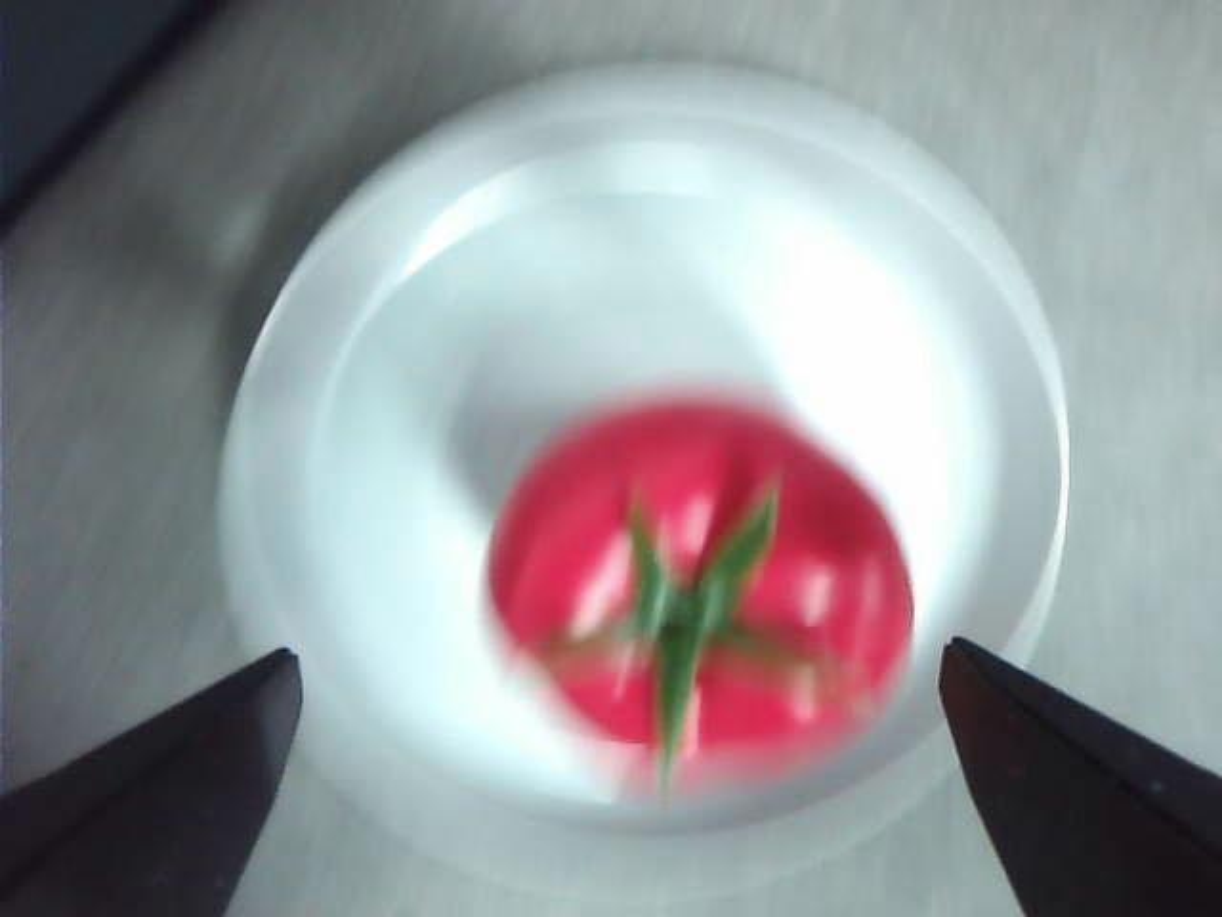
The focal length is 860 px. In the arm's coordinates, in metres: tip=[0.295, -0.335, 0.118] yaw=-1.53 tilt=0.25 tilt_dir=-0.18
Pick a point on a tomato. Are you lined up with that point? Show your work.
Tomato: at (701, 581)
Spot straight below the gripper: (622, 611)
Offset right in the picture ≈ 0.014 m
Offset up in the picture ≈ 0.004 m
Picture right, in the arm's axes = (cos(yaw), sin(yaw)) = (cos(-1.53), sin(-1.53)) = (0.041, -0.999)
Picture up, in the arm's axes = (-sin(yaw), cos(yaw)) = (0.999, 0.041)
Move = offset right × picture right + offset up × picture up = 0.014 × (0.041, -0.999) + 0.004 × (0.999, 0.041) = (0.005, -0.014) m
Goal = tip + move = (0.295, -0.335) + (0.005, -0.014) = (0.300, -0.349) m
Length of the move = √(0.005² + (-0.014)²) = 0.015 m
Lined up (within 0.02 m)? 0.015 < 0.02, so yes
